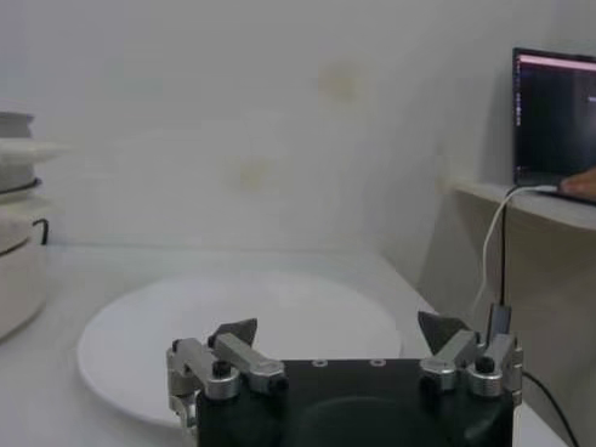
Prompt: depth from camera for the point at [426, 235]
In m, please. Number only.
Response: 0.804

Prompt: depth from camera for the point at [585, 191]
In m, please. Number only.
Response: 0.540

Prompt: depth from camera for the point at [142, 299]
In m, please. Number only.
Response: 0.473

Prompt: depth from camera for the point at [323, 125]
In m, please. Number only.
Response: 0.736

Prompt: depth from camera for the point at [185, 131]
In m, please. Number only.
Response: 0.715

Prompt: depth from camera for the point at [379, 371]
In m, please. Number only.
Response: 0.158

